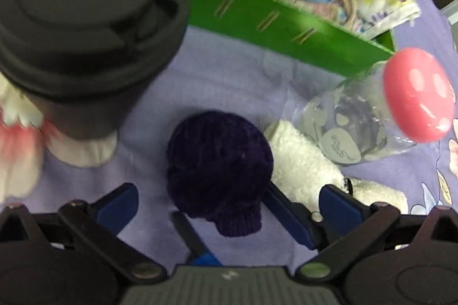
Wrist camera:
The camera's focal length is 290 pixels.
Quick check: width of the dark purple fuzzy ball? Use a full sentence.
The dark purple fuzzy ball has a width of 6.2 cm.
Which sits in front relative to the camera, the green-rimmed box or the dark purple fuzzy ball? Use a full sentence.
Of the green-rimmed box and the dark purple fuzzy ball, the camera is closer to the dark purple fuzzy ball.
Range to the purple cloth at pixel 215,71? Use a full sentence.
The camera's distance to the purple cloth at pixel 215,71 comes out to 23.2 cm.
